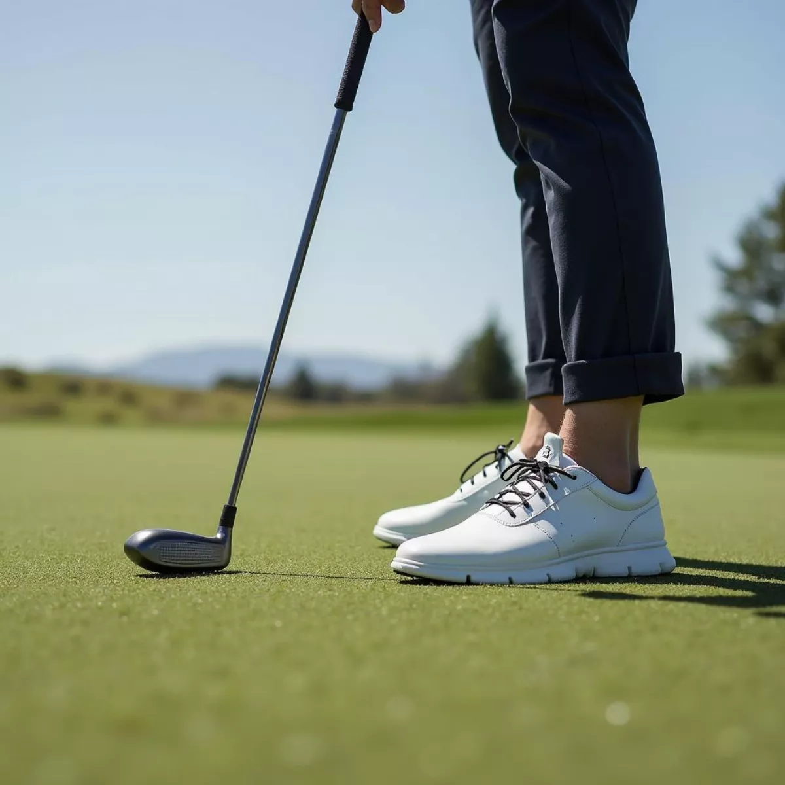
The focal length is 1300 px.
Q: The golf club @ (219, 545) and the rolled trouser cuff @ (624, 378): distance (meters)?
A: 0.44 m
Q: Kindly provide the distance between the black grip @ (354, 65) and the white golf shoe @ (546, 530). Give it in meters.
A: 0.60 m
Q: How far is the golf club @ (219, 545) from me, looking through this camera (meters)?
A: 1.31 m
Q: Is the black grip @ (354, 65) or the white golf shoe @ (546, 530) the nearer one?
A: the white golf shoe
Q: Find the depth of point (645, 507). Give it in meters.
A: 1.32 m
